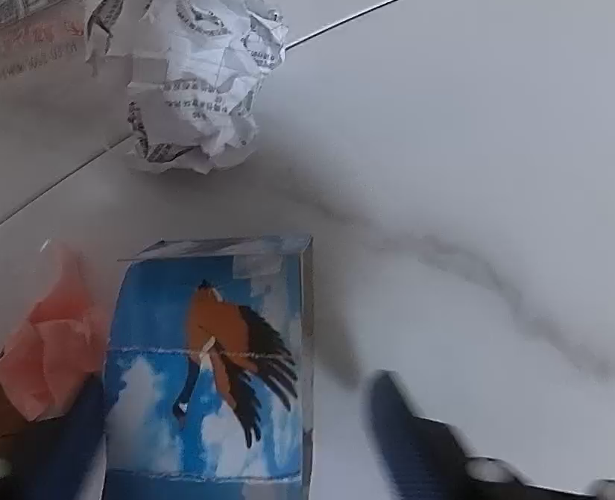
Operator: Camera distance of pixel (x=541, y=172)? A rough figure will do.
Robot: ~6 in
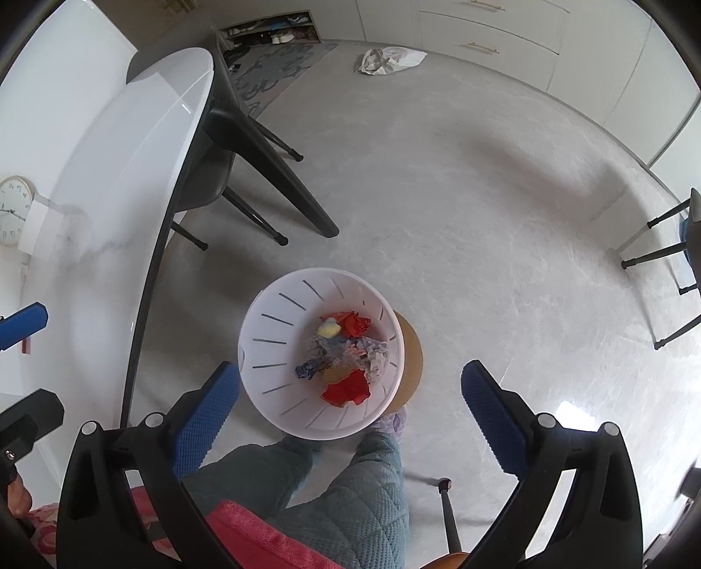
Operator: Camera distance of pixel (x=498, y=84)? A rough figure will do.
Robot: ~39 in
